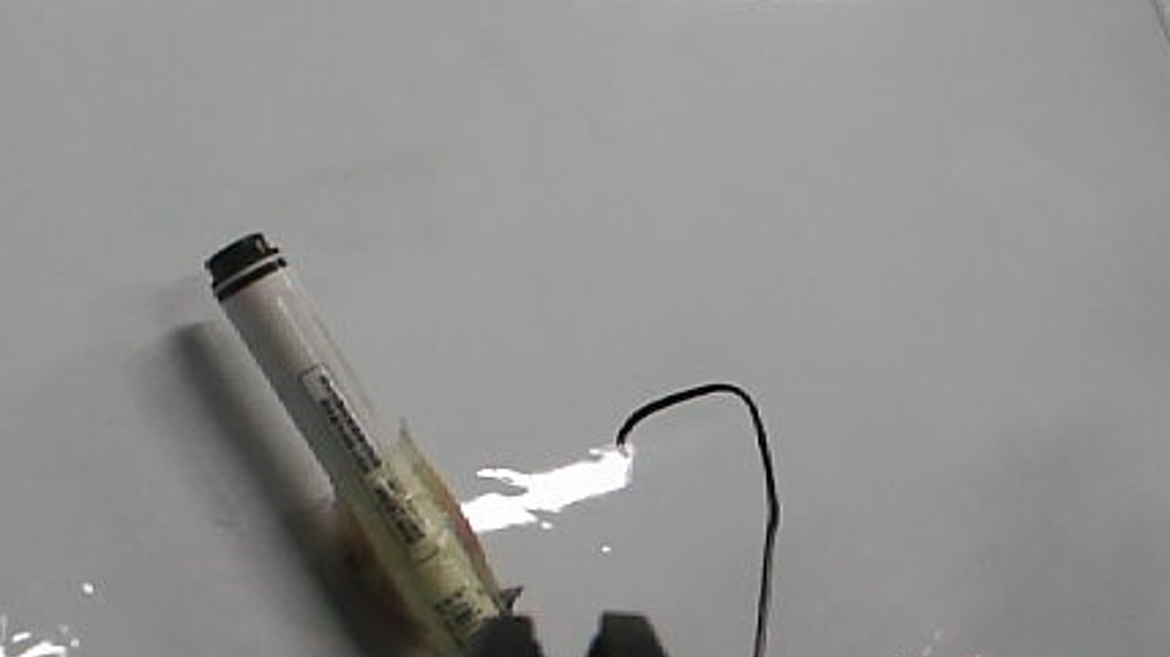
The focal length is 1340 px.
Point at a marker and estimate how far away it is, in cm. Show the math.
Position in the image: (388, 486)
Edge pixels: (324, 467), (392, 426)
Apparent span = sqrt((392 - 324)^2 + (467 - 426)^2) = 79 px
Actual span ≈ 1.5 cm
Depth = focal length * actual span / apparent span = 1340 * 1.5 / 79 = 25.4 cm
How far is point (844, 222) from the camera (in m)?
0.42
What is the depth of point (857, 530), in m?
0.37
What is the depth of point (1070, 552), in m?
0.44
